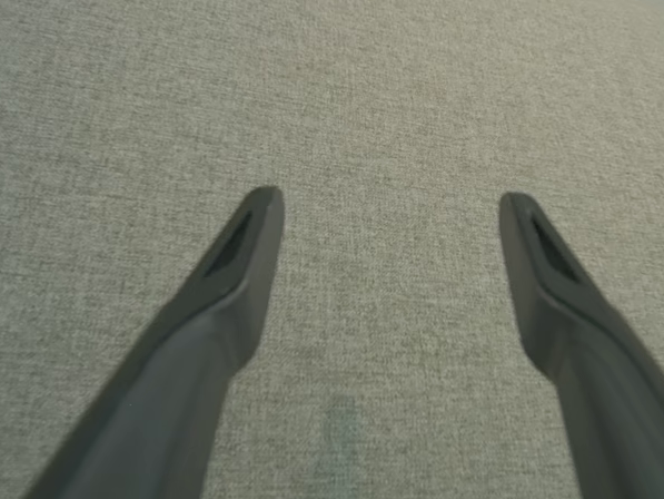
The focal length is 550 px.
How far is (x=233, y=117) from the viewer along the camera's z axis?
194 mm

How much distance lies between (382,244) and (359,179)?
0.026 meters

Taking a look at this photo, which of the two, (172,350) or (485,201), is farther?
(485,201)

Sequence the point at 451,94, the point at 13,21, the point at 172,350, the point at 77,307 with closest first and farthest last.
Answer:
the point at 172,350 → the point at 77,307 → the point at 13,21 → the point at 451,94

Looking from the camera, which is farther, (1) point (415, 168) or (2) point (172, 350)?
(1) point (415, 168)

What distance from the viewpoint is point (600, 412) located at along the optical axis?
0.233ft

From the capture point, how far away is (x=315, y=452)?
0.152 meters

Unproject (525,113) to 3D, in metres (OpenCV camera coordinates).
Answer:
(0.089, -0.062, 0.241)

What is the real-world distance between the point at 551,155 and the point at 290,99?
0.115 meters

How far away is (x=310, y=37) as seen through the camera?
0.742 feet

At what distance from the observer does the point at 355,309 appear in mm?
172

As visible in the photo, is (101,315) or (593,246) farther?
(593,246)

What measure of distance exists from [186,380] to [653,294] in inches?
7.68

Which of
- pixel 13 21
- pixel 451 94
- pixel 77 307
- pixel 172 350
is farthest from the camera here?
pixel 451 94

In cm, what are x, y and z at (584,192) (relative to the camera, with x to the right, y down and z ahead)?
(10.7, -2.4, 22.4)

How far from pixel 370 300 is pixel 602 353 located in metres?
0.102

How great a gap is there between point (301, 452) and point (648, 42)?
0.317 m

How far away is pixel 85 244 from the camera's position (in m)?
0.159

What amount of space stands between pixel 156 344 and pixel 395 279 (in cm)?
11.1

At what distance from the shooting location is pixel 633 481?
63 millimetres

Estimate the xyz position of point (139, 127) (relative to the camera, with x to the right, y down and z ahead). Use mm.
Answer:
(-63, -40, 181)

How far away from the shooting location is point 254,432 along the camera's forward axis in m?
0.150

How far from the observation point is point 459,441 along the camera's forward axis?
16.3 cm
